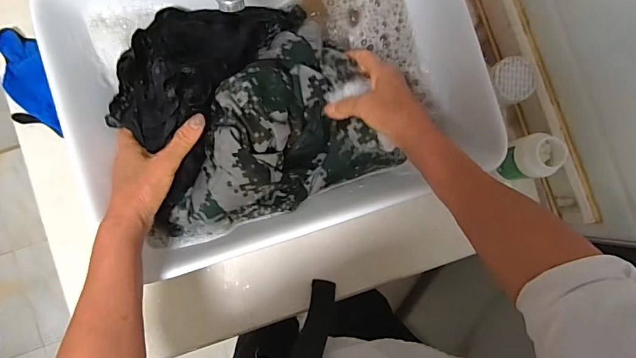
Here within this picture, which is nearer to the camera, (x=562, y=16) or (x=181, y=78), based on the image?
(x=181, y=78)

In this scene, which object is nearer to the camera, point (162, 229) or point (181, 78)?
point (181, 78)

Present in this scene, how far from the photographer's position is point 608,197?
55.0cm

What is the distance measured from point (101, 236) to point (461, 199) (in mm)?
343

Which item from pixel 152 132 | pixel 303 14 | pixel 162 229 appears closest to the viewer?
pixel 152 132

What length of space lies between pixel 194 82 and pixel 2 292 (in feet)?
4.08

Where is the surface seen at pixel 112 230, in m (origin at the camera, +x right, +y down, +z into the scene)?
(-0.192, 0.048, 0.403)

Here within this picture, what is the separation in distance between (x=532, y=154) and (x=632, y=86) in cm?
12.0

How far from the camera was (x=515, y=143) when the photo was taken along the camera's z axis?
0.56 metres

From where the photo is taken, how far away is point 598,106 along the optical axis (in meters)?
0.52

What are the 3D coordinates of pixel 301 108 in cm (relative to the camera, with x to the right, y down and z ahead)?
(-1.9, -8.1, 49.7)

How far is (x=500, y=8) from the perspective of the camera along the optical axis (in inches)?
23.76

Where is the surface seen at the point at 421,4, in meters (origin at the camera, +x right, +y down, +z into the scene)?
(0.131, -0.222, 0.552)

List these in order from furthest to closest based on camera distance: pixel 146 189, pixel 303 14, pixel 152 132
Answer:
pixel 303 14
pixel 152 132
pixel 146 189

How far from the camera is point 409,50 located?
1.879 feet

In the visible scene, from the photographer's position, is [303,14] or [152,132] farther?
[303,14]

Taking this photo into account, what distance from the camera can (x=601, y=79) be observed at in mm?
496

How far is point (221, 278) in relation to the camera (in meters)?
0.59

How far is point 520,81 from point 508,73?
0.70 inches

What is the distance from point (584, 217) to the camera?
0.58 m

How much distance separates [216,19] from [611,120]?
479mm

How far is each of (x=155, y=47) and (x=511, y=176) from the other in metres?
0.49

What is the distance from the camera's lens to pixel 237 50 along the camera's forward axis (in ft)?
1.67
